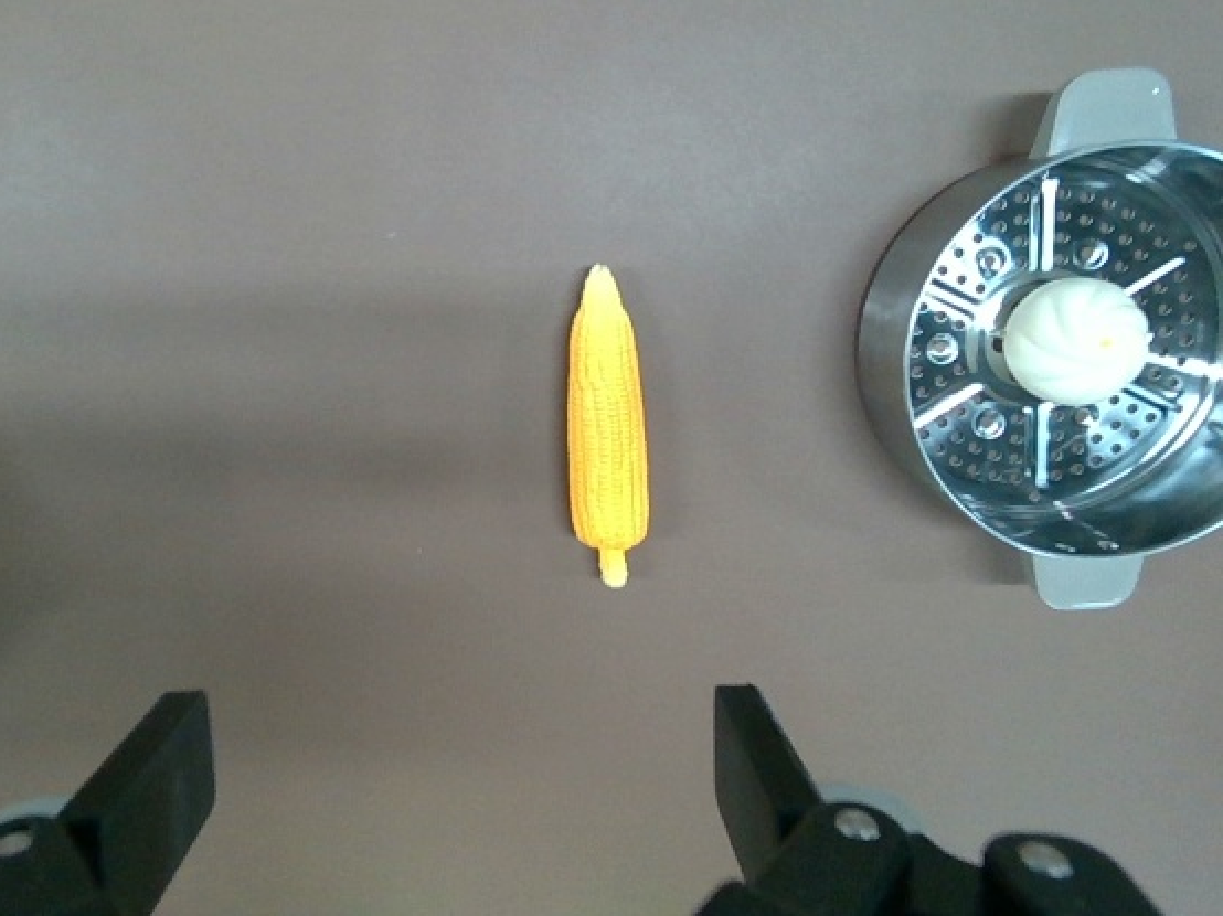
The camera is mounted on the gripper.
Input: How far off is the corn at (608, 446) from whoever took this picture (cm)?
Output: It's about 52.8 centimeters away.
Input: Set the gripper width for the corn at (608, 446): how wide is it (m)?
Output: My estimate is 0.047 meters.
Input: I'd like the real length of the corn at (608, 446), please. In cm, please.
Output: 21.0 centimeters or so.
